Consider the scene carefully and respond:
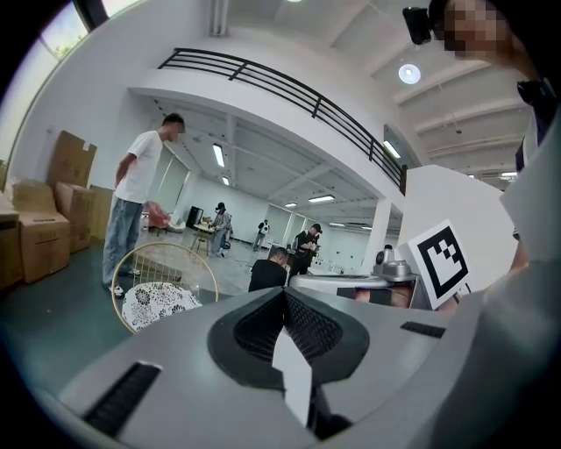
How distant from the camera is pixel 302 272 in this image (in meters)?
2.798

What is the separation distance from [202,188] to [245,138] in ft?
11.920

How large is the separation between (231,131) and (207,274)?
2.756 meters

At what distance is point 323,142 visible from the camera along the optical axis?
1.772 m

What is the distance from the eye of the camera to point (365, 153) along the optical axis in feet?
7.634

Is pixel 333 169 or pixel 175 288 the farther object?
pixel 333 169

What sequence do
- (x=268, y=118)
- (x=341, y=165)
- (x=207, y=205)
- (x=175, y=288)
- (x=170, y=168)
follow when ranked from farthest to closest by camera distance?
(x=207, y=205) > (x=170, y=168) > (x=341, y=165) > (x=268, y=118) > (x=175, y=288)

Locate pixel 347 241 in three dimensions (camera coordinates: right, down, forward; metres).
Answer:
(2.880, 0.792, 5.498)

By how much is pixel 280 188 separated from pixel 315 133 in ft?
10.422

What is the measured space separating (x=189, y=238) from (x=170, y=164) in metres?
2.517

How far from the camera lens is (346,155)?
1932 mm

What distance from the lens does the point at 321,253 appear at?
5481 mm

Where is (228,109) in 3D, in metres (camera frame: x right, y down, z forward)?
(-0.733, -1.558, 1.394)

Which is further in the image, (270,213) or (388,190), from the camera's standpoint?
(270,213)

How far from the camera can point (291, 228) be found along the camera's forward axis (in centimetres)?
537.5

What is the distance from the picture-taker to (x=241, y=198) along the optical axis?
5401mm

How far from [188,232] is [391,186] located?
6.387 meters

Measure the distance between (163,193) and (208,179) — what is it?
6.329ft

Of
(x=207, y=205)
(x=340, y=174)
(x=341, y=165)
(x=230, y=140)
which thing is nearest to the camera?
(x=341, y=165)

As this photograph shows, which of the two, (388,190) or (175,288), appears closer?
(175,288)

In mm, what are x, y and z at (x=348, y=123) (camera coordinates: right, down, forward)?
(1329, -2030, 2133)

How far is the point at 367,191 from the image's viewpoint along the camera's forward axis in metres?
2.946

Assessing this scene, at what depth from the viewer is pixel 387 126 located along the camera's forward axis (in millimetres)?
2916
